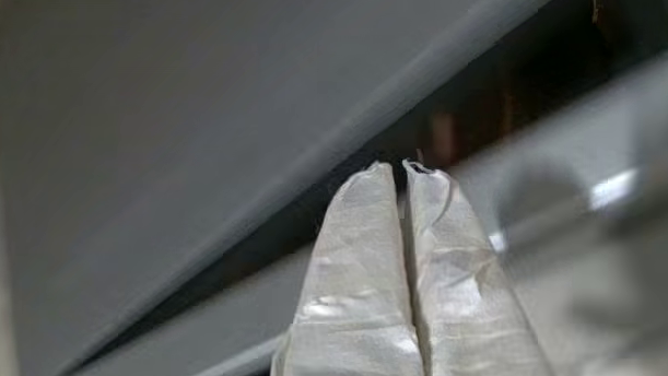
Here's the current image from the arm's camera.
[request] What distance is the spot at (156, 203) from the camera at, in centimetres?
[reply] ~33.7 cm
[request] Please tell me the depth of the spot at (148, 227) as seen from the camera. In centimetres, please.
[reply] ~33.5 cm
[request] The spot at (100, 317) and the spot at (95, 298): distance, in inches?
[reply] ~0.4 in
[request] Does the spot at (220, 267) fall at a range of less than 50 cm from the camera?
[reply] yes
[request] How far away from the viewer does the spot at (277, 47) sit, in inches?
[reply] ~12.6 in
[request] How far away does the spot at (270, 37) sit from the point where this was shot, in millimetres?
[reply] ~326 mm
